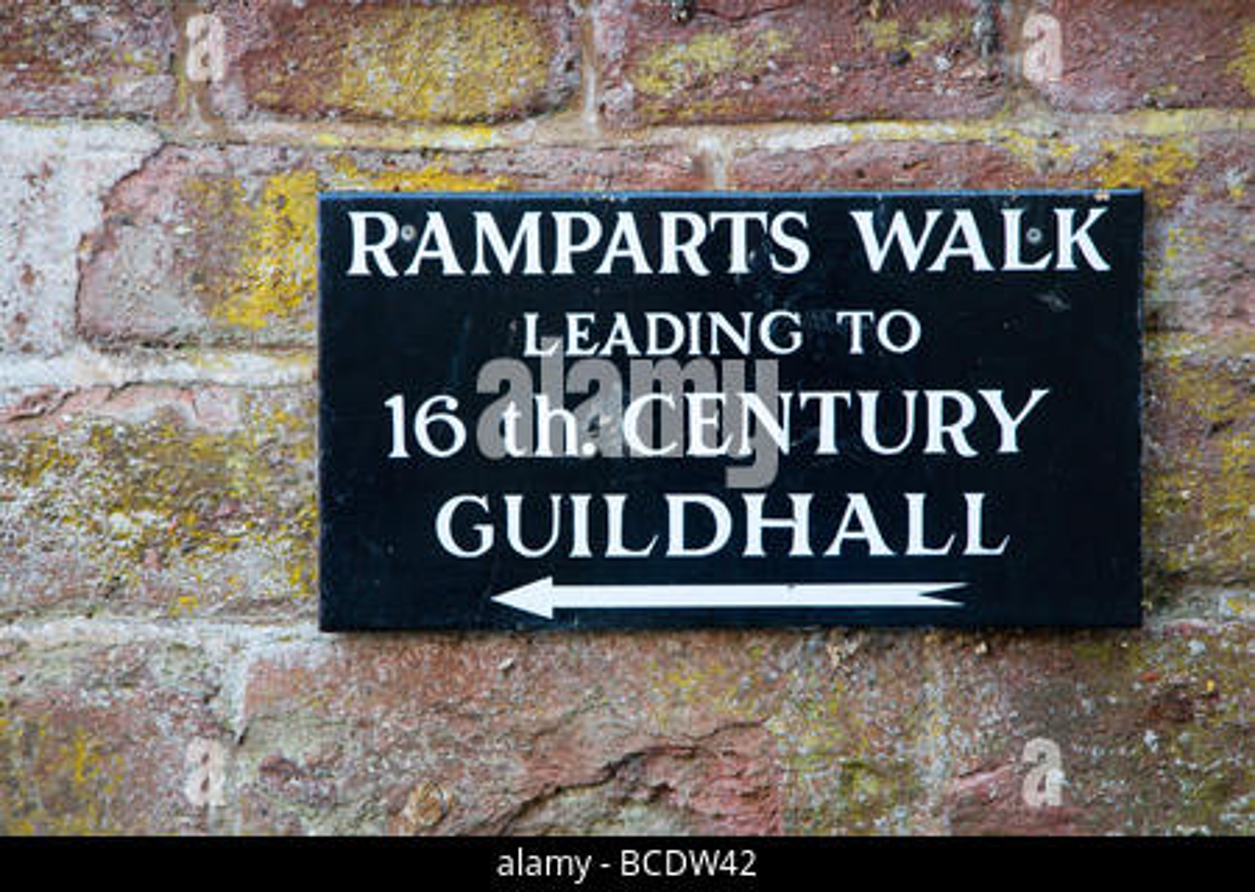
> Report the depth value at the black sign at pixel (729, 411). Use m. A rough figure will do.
0.58 metres.
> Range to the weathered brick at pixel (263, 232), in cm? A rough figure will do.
59 centimetres.
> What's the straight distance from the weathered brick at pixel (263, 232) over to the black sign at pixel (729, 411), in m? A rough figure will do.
0.18 metres.
